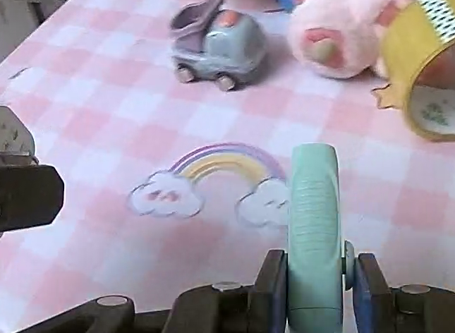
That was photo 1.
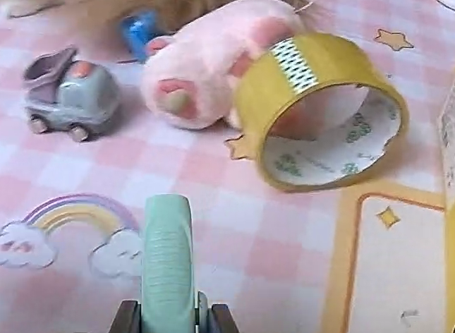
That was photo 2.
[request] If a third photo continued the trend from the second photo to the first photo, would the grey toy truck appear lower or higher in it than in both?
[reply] higher
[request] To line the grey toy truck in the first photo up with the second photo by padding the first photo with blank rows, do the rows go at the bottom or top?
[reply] top
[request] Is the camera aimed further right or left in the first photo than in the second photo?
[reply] left
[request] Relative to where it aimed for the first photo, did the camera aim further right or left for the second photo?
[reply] right
